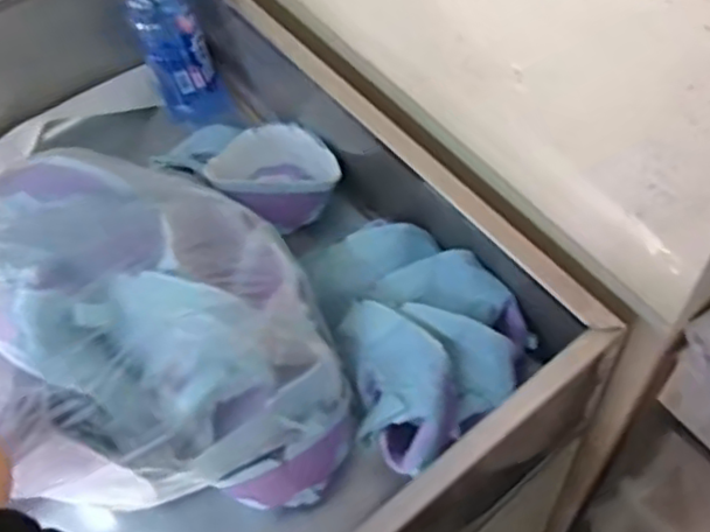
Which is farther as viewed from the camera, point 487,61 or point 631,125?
point 487,61

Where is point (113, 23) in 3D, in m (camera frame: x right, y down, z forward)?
(-0.275, -0.283, 0.927)

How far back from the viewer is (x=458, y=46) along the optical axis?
0.571 m

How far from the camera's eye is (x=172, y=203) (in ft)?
2.255

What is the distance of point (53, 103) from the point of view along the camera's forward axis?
936 millimetres

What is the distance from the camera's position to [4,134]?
0.931m

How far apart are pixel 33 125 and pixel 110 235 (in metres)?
0.323

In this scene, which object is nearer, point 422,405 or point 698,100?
point 698,100

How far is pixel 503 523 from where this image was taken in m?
1.259

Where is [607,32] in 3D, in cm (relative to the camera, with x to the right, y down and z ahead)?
(15.2, -14.1, 42.4)

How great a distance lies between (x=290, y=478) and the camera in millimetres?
655

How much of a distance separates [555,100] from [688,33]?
141 millimetres

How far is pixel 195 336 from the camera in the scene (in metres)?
0.577

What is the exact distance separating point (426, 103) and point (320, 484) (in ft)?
1.181

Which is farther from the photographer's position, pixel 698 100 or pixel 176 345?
pixel 176 345

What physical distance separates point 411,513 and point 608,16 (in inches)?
14.02

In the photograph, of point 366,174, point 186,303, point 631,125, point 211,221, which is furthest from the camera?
point 366,174

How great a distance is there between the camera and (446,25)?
0.569 meters

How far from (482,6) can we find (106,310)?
1.195 ft

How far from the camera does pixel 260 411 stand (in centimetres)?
59.5

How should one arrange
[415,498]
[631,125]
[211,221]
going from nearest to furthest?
[631,125]
[415,498]
[211,221]

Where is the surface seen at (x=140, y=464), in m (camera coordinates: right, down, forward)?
(-0.158, 0.152, 0.591)

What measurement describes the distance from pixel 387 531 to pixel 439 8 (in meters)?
0.390
